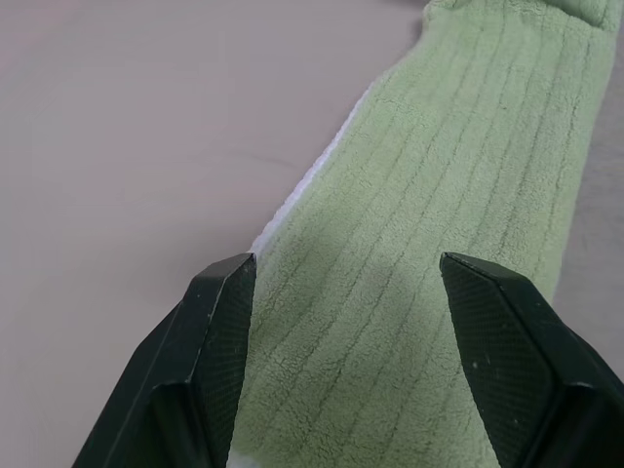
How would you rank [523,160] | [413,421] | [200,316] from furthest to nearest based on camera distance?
[523,160] > [413,421] > [200,316]

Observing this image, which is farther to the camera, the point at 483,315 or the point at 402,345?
the point at 402,345

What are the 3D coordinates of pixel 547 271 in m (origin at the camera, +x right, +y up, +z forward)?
(0.083, -0.013, 0.134)

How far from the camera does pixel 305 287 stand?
4.92 inches

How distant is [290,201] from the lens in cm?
14.5

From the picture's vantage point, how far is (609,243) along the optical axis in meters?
0.145

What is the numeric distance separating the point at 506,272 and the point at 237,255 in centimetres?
6.0

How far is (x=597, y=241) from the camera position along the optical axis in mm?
145

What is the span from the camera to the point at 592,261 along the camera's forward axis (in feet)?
0.462

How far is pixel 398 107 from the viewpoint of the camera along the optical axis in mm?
172

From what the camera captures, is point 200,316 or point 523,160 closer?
point 200,316

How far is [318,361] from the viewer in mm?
113

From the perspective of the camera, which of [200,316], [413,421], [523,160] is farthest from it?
[523,160]

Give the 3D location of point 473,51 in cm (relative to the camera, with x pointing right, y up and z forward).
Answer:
(8.2, 9.4, 19.3)

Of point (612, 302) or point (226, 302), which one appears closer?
point (226, 302)

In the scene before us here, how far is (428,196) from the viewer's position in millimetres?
146

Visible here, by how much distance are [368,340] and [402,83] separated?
0.127m

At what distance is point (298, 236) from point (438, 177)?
6.2cm

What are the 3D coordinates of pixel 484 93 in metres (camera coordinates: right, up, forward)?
(0.081, 0.067, 0.178)

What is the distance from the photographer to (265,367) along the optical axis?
11.1cm

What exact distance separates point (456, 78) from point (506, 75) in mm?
25

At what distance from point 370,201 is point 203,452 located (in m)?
0.102

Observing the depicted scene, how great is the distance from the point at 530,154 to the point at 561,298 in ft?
0.204
